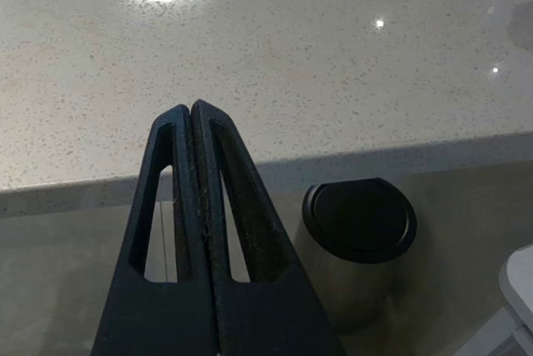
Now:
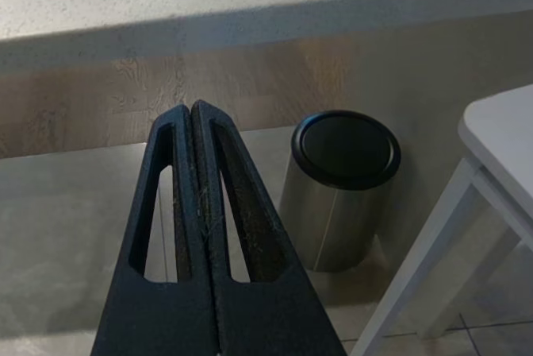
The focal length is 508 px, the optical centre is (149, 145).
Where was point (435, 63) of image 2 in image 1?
hidden
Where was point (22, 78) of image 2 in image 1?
hidden
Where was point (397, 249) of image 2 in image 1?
[410, 314]
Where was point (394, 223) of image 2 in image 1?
[407, 287]
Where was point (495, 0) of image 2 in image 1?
out of view
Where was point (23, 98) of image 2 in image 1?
hidden
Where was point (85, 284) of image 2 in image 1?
[87, 344]
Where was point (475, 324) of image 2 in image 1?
out of view
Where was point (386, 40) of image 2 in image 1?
hidden
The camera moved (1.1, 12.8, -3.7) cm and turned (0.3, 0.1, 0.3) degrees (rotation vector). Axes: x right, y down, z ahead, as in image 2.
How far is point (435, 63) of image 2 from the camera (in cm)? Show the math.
Match in image 1: hidden, so can't triangulate
Depth ~ 85.2 cm
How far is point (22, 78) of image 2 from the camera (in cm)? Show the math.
Match in image 1: hidden, so can't triangulate
Depth ~ 161.7 cm
